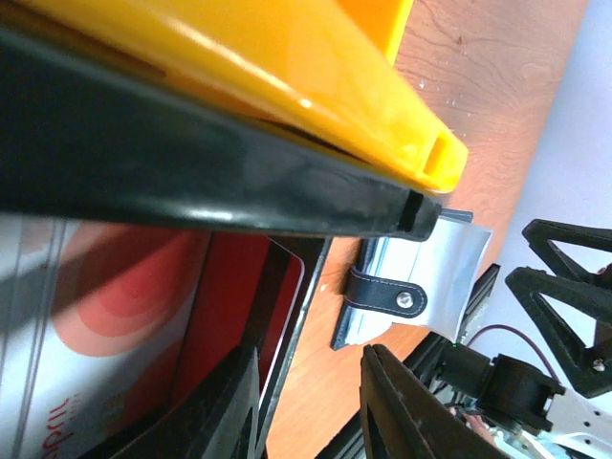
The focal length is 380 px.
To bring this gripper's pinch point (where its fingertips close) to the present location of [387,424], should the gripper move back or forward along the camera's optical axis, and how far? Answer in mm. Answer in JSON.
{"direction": "back", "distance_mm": 21}

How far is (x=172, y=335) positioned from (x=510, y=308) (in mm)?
837

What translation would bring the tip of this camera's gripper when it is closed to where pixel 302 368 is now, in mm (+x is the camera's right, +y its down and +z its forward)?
(-1, 51, 136)

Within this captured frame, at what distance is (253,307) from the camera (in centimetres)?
11.5

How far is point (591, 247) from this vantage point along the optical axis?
232 millimetres

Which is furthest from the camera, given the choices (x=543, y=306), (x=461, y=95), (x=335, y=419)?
(x=335, y=419)

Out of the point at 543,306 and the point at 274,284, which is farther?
the point at 543,306

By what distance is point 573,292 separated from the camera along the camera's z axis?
19.6 centimetres

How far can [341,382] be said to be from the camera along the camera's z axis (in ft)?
0.97

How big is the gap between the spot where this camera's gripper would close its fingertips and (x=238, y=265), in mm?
40

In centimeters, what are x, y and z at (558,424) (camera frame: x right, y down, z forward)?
(30.7, 23.2, 44.3)

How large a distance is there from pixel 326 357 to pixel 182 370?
0.14 metres

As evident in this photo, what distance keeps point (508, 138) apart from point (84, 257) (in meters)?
0.48

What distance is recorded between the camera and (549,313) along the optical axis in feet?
0.71

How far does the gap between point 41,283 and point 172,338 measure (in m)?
0.05

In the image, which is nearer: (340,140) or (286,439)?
(340,140)

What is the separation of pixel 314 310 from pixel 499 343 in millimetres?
774

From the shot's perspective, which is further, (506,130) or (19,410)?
(506,130)

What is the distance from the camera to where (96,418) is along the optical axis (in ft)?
0.38

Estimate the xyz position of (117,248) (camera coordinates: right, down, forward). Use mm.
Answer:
(-49, 5, 98)

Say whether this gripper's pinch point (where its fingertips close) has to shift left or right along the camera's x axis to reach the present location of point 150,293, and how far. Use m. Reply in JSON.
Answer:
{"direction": "left", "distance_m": 0.047}

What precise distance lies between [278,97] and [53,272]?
0.269 ft

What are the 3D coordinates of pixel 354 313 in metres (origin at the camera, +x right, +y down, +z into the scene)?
(0.034, 0.054, 0.246)

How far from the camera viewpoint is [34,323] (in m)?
0.09

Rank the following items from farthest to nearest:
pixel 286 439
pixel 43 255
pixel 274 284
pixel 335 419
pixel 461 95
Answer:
pixel 335 419
pixel 461 95
pixel 286 439
pixel 274 284
pixel 43 255

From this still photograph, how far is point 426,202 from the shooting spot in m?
0.07

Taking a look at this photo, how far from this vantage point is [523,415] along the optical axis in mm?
459
